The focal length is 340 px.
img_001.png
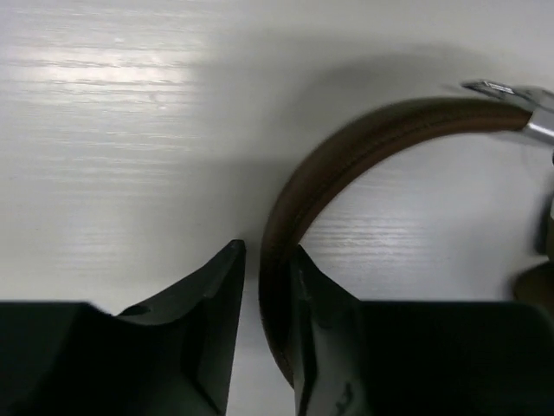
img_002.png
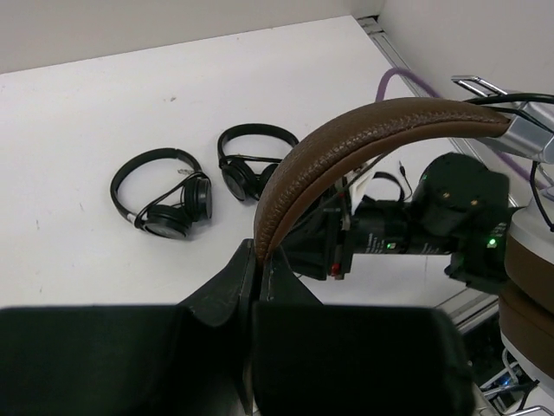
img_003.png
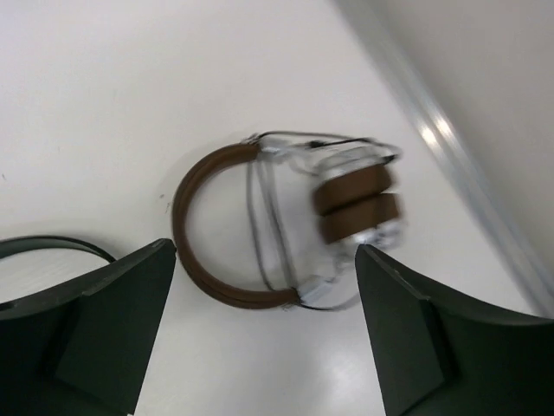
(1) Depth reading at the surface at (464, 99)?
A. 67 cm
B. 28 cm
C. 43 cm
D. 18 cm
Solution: C
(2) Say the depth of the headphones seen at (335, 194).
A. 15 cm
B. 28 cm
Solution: B
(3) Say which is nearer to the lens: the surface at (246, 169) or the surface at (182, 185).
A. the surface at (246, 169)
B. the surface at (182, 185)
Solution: B
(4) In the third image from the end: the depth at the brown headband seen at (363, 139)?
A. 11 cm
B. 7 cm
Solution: A
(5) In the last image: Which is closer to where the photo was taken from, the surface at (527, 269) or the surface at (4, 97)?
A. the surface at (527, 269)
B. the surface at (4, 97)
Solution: B
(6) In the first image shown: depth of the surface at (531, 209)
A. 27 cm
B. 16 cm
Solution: B
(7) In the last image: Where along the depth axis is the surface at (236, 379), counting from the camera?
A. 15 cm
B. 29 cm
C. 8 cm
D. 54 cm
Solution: B
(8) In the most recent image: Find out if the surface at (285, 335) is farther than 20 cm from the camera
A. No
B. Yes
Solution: B
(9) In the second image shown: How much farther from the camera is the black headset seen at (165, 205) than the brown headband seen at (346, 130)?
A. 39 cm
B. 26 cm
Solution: A
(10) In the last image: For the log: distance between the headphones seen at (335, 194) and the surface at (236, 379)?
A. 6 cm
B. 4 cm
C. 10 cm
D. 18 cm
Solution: D
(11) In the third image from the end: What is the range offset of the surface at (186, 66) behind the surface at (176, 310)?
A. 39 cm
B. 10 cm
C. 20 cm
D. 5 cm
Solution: D
